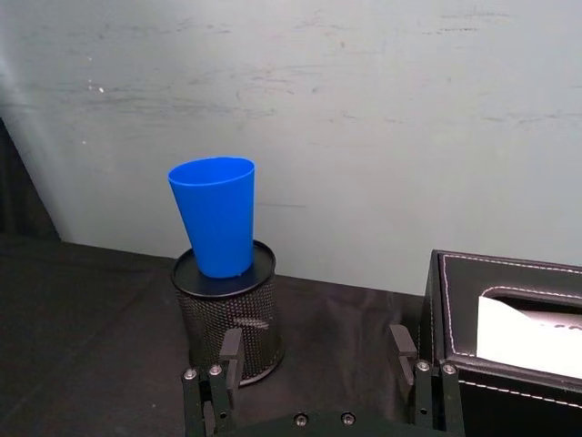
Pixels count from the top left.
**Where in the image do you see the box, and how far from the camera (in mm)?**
(509,319), 223mm

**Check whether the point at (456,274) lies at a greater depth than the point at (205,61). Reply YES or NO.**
NO.

